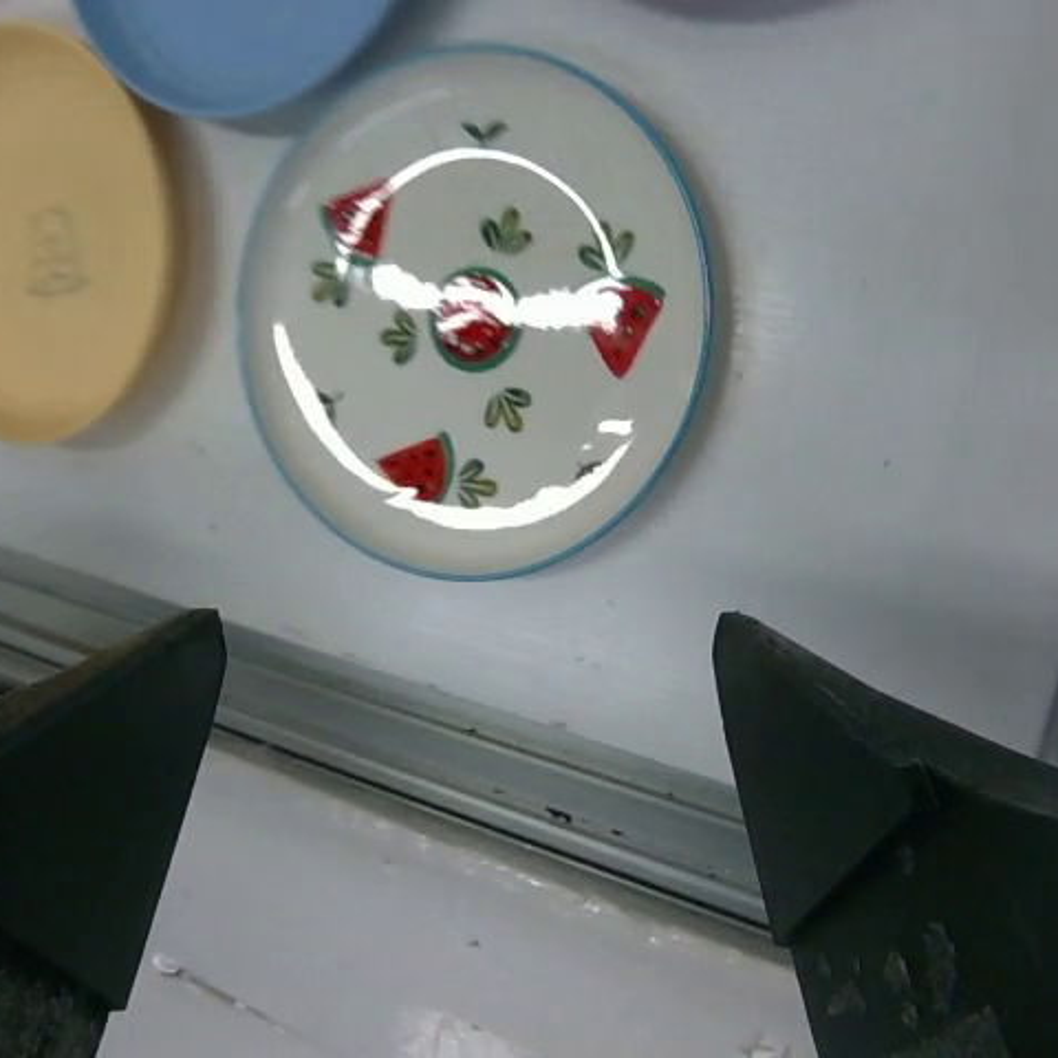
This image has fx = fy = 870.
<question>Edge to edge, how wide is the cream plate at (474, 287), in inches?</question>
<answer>8.3 inches.</answer>
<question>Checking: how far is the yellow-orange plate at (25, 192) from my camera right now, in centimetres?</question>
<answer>44.0 centimetres.</answer>
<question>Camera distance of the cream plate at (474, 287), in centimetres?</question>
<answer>35.3 centimetres.</answer>
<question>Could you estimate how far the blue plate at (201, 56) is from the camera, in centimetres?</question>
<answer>38.3 centimetres.</answer>
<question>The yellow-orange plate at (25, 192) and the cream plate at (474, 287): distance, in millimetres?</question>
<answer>260 millimetres.</answer>
